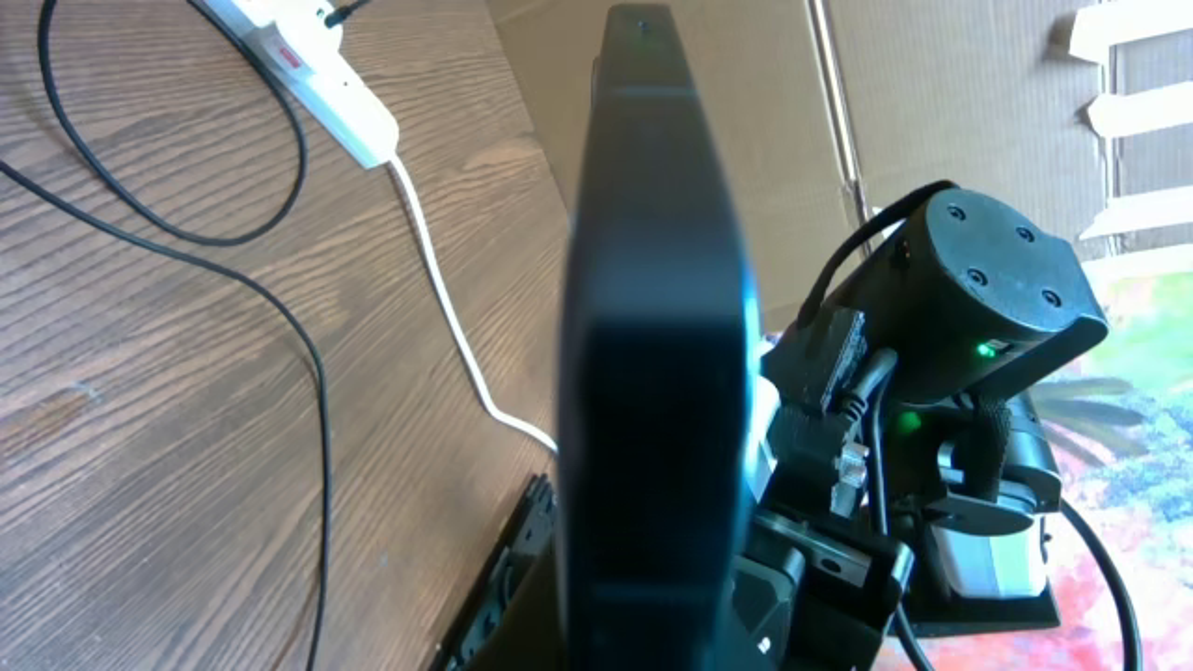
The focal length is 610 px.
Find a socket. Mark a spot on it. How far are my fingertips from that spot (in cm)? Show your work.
Where the fingertips would meet: pixel (591, 551), depth ≈ 9.5 cm
Socket: pixel (280, 28), depth ≈ 46.3 cm
Forward = object depth - fingertip depth = 46.3 - 9.5 = 36.8 cm
Right of the fingertips ≈ -24.4 cm
Down from the fingertips ≈ -27.1 cm
Total distance = √(forward² + right² + down²) = √(36.8² + (-24.4)² + (-27.1)²) = 51.8 cm
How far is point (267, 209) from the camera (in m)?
0.480
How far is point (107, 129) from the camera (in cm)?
38.2
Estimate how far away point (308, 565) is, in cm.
45.3
